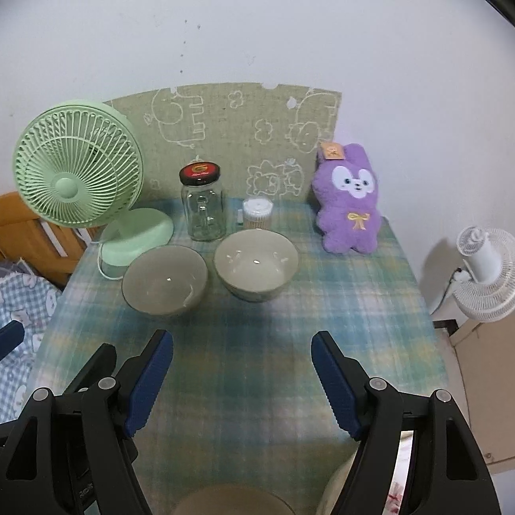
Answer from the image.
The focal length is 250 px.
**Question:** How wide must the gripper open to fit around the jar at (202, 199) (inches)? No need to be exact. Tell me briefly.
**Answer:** The breadth of the jar at (202, 199) is about 3 in.

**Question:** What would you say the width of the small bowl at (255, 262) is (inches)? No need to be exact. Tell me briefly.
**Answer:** In reality, the small bowl at (255, 262) is 5 in wide.

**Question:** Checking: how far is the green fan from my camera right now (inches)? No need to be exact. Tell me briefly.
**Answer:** The estimated depth of the green fan from the camera is 9 in.

